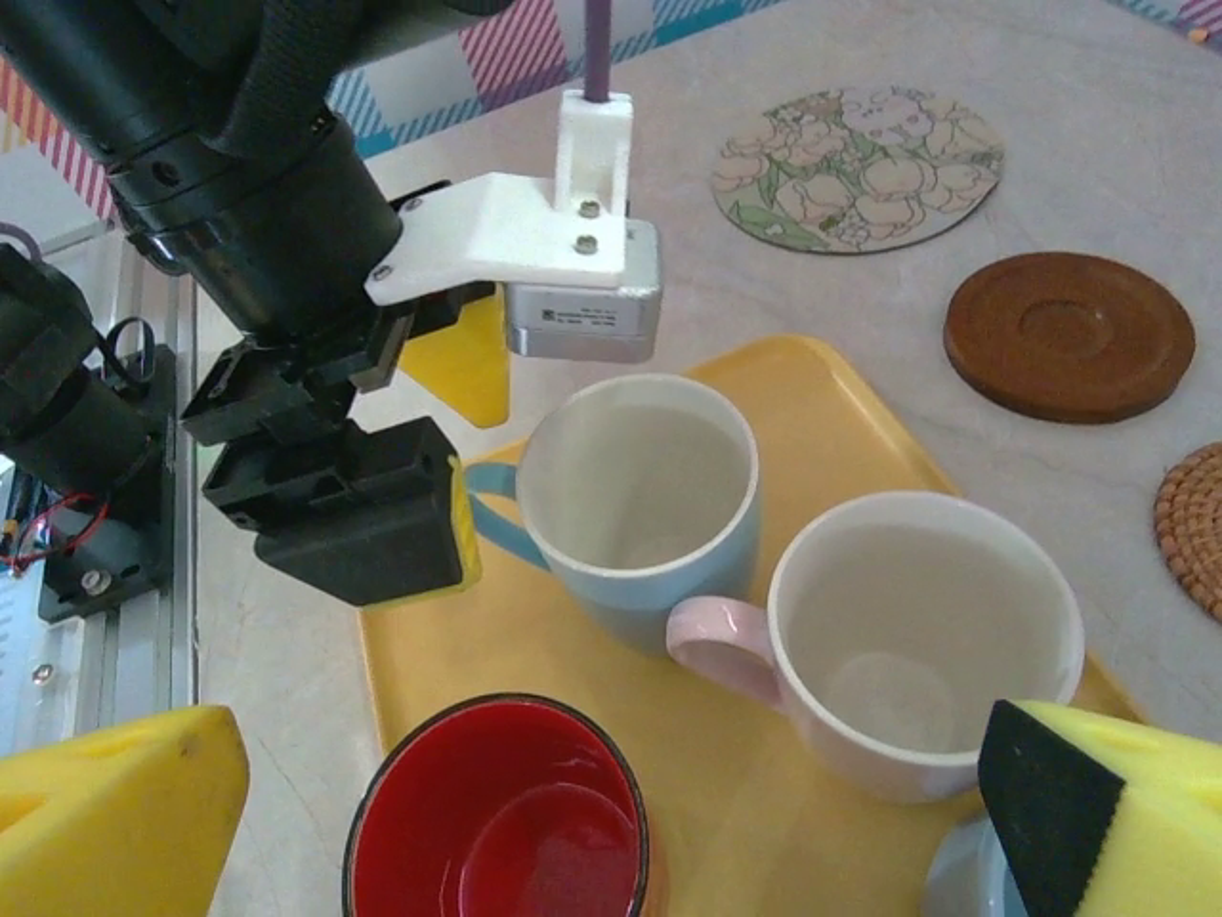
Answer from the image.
(1) Could you work out the distance between the pink handle near x=715, y=635 and the light blue ceramic cup near x=634, y=482, in inches? Roughly is fine.
Solution: 4 in
(2) Edge to edge, how wide is the light blue ceramic cup near x=634, y=482, in inches? Roughly is fine.
Solution: 3 in
(3) Who's closer to the camera, the pink handle near x=715, y=635 or the yellow tray near x=766, y=835?
Solution: the pink handle
